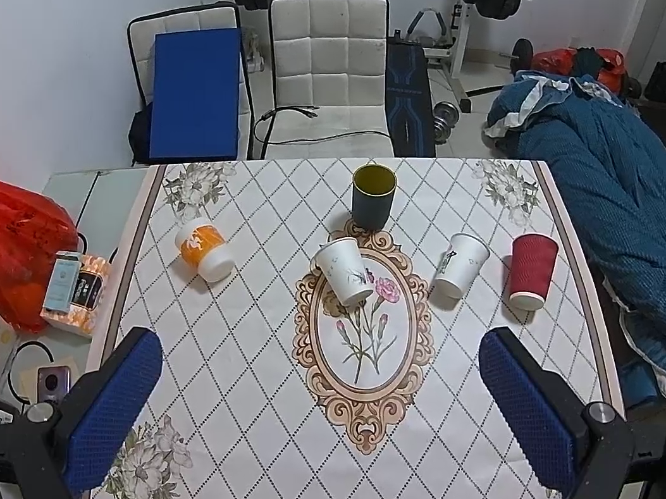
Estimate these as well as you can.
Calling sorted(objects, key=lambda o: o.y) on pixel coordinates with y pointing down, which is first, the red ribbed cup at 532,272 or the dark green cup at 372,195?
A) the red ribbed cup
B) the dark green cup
B)
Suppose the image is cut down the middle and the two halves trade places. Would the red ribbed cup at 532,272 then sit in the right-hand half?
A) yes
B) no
B)
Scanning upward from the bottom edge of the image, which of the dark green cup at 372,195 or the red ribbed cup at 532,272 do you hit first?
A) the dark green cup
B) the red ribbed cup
B)
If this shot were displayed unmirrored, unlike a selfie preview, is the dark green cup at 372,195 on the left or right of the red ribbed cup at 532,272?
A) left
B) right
A)
